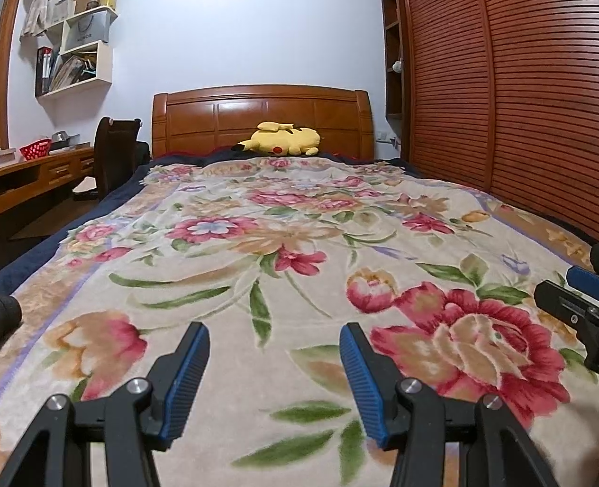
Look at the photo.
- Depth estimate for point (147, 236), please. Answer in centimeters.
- Roughly 60.3 centimeters.
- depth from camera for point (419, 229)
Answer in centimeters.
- That's 66.0 centimeters.
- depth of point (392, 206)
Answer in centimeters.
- 84.9 centimeters from the camera.
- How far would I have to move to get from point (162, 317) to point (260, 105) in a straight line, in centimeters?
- They're about 171.4 centimeters apart.
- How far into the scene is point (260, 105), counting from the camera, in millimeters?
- 1727 millimeters or so.
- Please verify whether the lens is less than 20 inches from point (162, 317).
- Yep
